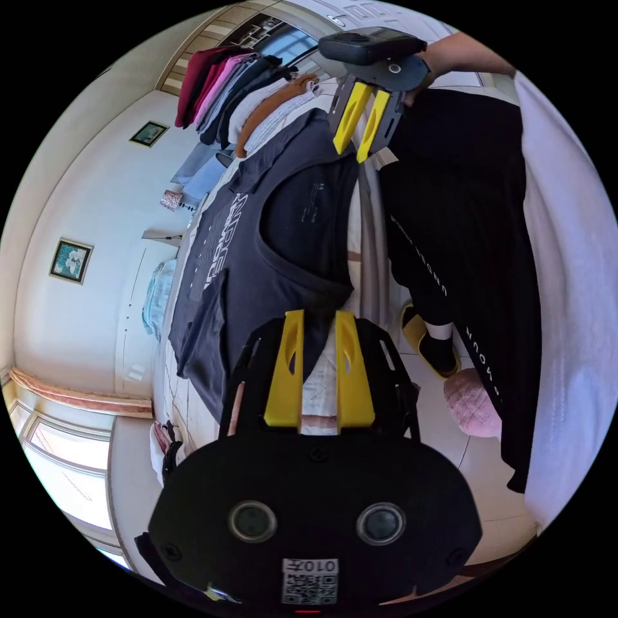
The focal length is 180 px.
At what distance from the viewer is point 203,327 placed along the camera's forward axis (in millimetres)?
276

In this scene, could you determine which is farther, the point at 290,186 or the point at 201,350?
the point at 201,350

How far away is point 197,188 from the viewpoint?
1.584 metres

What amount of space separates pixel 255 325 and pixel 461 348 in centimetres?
64.4

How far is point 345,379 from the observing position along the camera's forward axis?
2.99 inches

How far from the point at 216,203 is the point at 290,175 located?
0.514m

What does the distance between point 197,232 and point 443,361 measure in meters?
1.110

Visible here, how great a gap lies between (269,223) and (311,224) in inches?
2.23

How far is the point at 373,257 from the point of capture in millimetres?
221

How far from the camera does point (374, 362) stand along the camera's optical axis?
82 mm

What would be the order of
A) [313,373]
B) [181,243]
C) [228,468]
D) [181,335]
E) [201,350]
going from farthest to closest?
1. [181,243]
2. [181,335]
3. [201,350]
4. [313,373]
5. [228,468]

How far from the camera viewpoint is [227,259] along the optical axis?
279 mm

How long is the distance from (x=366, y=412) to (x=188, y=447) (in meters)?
0.493

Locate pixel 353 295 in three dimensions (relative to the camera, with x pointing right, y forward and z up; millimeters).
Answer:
(45, 196, 21)

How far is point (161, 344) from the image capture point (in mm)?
1129

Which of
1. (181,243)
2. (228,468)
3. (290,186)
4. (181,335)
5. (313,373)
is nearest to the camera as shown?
(228,468)

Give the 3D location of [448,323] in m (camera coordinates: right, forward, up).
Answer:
(0.330, 0.367, -0.020)

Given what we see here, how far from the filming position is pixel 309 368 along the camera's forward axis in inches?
6.77

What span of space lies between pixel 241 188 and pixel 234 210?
0.242 feet

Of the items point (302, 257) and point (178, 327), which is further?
point (178, 327)

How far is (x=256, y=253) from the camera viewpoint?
0.214 meters

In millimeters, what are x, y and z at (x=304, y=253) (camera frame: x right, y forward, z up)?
(-9, 192, 67)

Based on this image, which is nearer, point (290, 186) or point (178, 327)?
point (290, 186)
